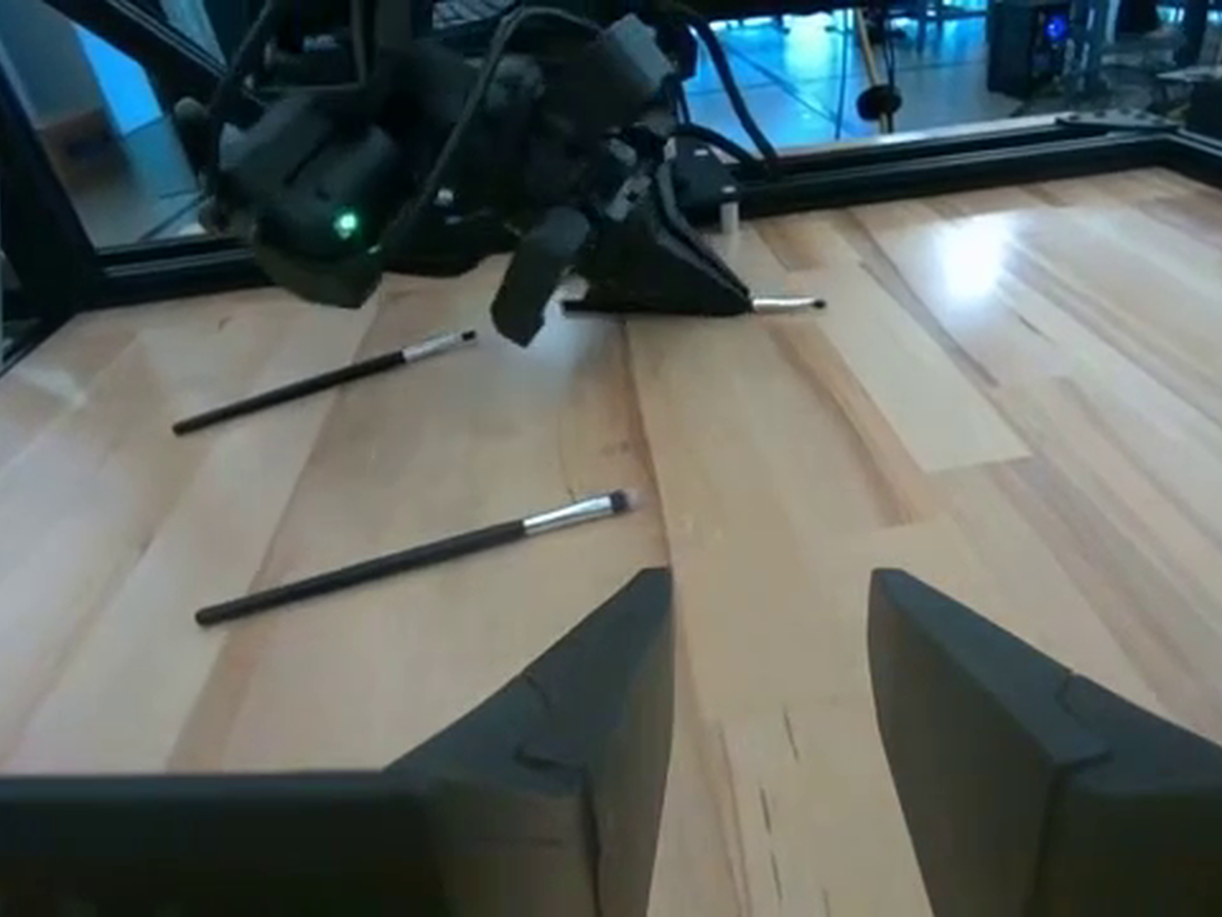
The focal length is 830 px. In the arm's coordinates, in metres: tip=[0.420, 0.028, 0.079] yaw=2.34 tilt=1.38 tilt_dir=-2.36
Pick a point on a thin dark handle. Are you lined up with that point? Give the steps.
Thin dark handle: pixel (500, 533)
Going straight down, the gripper lands: below the picture
Error right in the picture ~ -0.086 m
Error up in the picture ~ 0.143 m
Picture right, in the arm's axes = (cos(yaw), sin(yaw)) = (cos(2.34), sin(2.34)) = (-0.696, 0.718)
Picture up, in the arm's axes = (-sin(yaw), cos(yaw)) = (-0.718, -0.696)
Move = error right * picture right + error up * picture up = -0.086 * (-0.696, 0.718) + 0.143 * (-0.718, -0.696) = (-0.043, -0.161) m
Target = tip + move = (0.420, 0.028) + (-0.043, -0.161) = (0.377, -0.133) m
Distance to move = sqrt((-0.043)**2 + (-0.161)**2) = 0.167 m
Lined up (within 0.02 m)? 0.167 >= 0.02, so no
